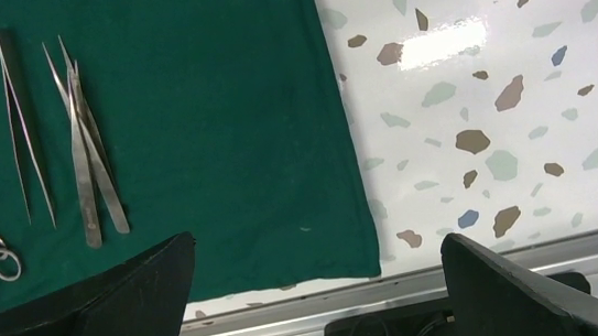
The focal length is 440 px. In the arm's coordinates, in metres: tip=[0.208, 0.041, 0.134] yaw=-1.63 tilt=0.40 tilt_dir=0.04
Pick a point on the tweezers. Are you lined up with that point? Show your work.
Tweezers: pixel (15, 90)
Going straight down, the gripper lands at: (328, 126)
Offset right in the image ≈ -0.184 m
Offset up in the image ≈ 0.022 m
Image right, in the arm's axes = (cos(yaw), sin(yaw)) = (cos(-1.63), sin(-1.63)) = (-0.059, -0.998)
Image up, in the arm's axes = (-sin(yaw), cos(yaw)) = (0.998, -0.059)
Move = offset right * image right + offset up * image up = -0.184 * (-0.059, -0.998) + 0.022 * (0.998, -0.059) = (0.033, 0.182) m
New position = tip + move = (0.208, 0.041) + (0.033, 0.182) = (0.241, 0.223) m
Distance to move = sqrt(0.033^2 + 0.182^2) = 0.185 m
Lined up (within 0.02 m)? 0.185 >= 0.02, so no
